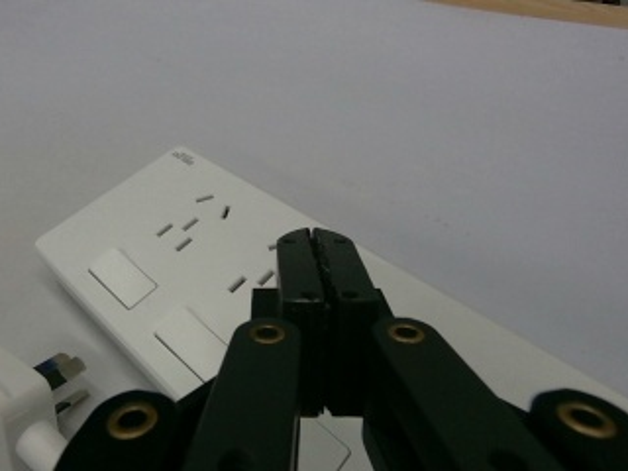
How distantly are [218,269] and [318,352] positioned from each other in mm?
91

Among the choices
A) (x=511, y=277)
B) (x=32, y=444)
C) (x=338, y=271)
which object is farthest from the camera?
(x=511, y=277)

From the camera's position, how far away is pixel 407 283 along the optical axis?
0.510 feet

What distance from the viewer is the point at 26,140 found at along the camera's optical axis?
0.847 ft

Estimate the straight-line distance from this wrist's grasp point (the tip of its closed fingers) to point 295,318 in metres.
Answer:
0.037

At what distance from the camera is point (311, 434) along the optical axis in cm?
12.1

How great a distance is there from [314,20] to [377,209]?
0.221 meters

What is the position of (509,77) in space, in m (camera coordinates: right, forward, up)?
(0.125, 0.287, 0.102)

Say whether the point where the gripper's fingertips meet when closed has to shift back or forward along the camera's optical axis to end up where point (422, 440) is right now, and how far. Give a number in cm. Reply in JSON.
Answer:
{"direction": "back", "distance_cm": 5.7}

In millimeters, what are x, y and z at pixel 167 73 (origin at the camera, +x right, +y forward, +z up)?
(-109, 307, 120)

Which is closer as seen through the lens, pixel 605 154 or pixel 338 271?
pixel 338 271

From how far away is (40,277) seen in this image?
188mm

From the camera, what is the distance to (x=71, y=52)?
338 millimetres

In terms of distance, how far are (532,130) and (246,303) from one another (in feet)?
0.641

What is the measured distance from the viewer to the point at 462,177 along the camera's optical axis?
226 millimetres

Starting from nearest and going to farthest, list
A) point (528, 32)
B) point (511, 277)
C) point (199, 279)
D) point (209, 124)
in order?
point (199, 279) < point (511, 277) < point (209, 124) < point (528, 32)

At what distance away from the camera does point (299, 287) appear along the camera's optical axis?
0.080 m

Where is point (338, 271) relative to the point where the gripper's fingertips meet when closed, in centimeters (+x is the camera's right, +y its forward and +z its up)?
(0.7, -2.8, -0.1)

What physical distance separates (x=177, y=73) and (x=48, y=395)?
24.9 centimetres

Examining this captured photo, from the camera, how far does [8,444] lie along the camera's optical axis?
0.117 m

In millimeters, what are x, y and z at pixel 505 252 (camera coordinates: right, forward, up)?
(83, 195, -7)

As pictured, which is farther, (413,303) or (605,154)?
(605,154)

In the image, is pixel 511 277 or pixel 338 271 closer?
pixel 338 271

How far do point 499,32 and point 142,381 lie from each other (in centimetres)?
33.6

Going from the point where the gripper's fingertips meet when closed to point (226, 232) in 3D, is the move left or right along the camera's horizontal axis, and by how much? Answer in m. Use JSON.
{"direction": "left", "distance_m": 0.034}

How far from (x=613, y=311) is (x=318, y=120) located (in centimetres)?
17.3

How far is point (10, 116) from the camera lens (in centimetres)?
27.7
